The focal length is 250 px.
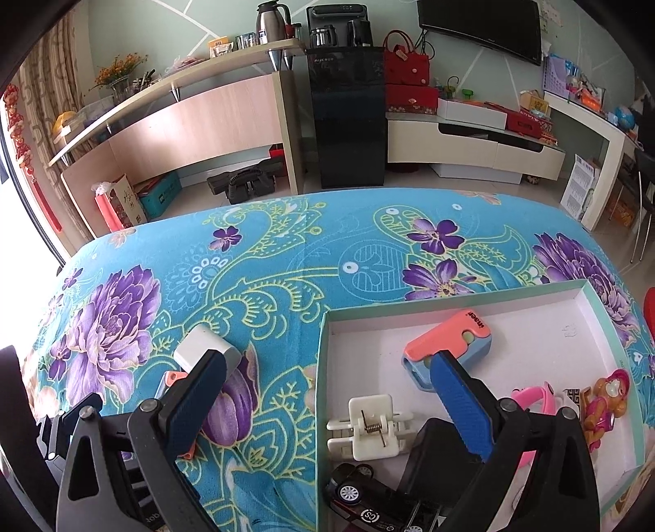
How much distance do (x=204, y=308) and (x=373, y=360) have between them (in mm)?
165

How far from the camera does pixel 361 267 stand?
23.9 centimetres

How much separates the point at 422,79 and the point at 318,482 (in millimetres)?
1505

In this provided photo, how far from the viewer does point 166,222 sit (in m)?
0.35

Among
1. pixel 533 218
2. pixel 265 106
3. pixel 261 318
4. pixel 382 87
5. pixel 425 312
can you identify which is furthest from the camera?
pixel 265 106

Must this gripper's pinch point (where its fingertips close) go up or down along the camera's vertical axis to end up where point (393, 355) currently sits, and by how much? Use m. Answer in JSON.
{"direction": "down", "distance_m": 0.019}

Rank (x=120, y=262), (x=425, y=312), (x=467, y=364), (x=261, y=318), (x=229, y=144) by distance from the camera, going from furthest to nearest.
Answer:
(x=229, y=144)
(x=120, y=262)
(x=261, y=318)
(x=425, y=312)
(x=467, y=364)

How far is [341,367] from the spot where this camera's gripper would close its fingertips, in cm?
5.7

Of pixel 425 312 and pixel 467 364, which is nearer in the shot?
pixel 467 364

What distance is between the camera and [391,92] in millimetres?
974

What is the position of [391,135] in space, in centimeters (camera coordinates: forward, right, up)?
(100.6, 30.6, 68.7)

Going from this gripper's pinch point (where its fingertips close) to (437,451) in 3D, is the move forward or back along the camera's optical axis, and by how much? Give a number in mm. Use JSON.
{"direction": "back", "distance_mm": 27}

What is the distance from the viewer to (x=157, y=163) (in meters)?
1.15

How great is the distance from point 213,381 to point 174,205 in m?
1.60

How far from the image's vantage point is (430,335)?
166mm

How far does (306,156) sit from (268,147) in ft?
0.79

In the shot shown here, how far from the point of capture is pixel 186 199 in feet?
4.34

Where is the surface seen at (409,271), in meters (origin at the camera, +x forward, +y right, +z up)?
(0.231, 0.080, 0.010)

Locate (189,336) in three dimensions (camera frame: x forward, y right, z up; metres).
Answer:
(0.181, -0.113, -0.045)

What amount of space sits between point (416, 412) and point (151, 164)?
5.610 feet

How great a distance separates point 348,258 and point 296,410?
0.495 feet

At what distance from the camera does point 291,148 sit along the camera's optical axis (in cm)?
81.5

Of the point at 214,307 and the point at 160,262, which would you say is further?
the point at 160,262

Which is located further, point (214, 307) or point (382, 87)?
point (382, 87)

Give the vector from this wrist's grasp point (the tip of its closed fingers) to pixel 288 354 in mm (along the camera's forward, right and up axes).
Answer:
(62, -31, -21)

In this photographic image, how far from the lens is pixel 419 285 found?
0.724ft

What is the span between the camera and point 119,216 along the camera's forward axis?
3.173 ft
